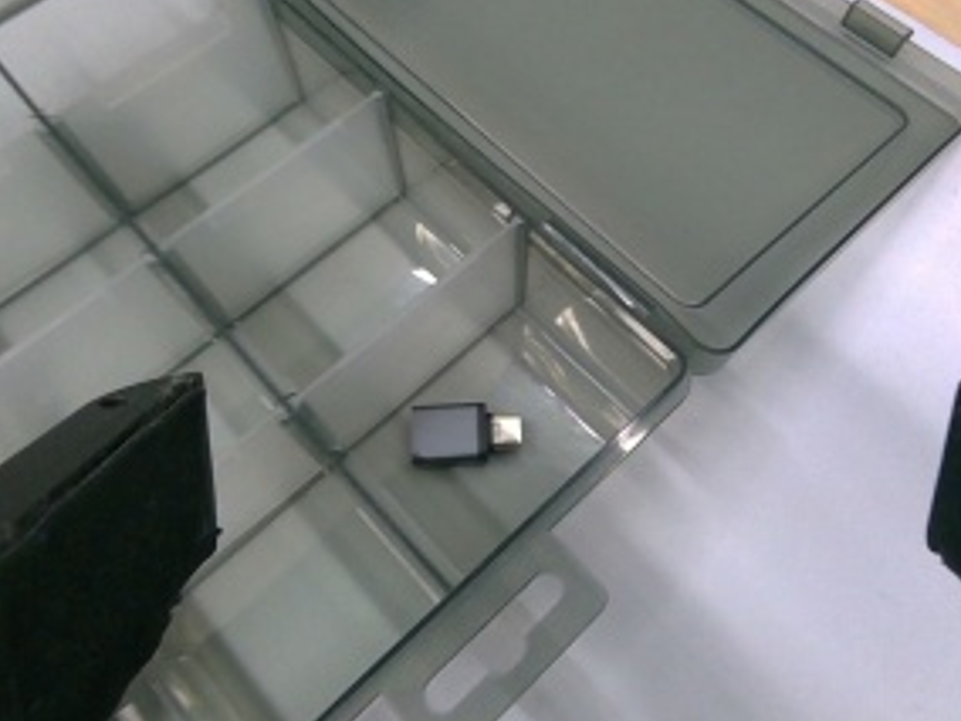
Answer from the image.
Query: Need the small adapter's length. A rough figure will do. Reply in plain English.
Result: 3cm, roughly.
